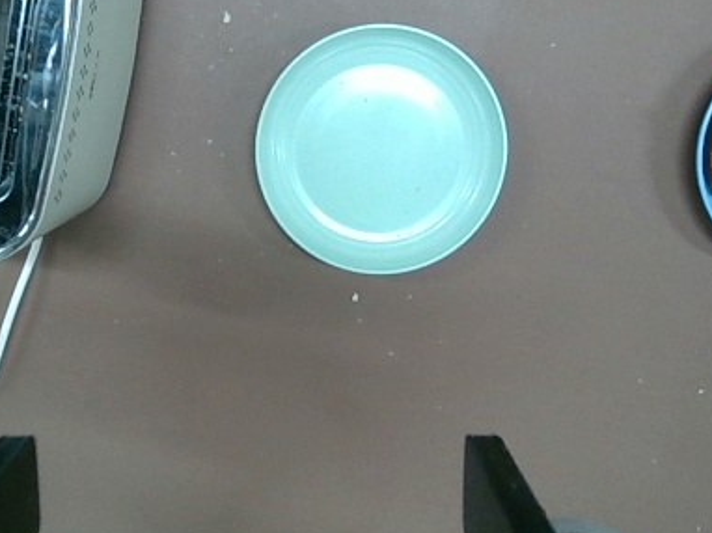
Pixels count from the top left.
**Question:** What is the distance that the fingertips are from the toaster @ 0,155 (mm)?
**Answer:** About 303 mm.

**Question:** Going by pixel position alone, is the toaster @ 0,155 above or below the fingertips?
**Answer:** In the frame, the toaster @ 0,155 is above the fingertips.

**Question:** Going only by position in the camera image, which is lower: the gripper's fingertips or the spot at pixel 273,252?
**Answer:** In the camera image, the gripper's fingertips appear lower than the spot at pixel 273,252.

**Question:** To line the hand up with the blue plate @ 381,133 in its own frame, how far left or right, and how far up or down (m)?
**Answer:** It's 0.076 m to the right and 0.060 m up in the gripper's frame.

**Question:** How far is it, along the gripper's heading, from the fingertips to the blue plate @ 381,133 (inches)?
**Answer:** About 16.8 in, forward only.

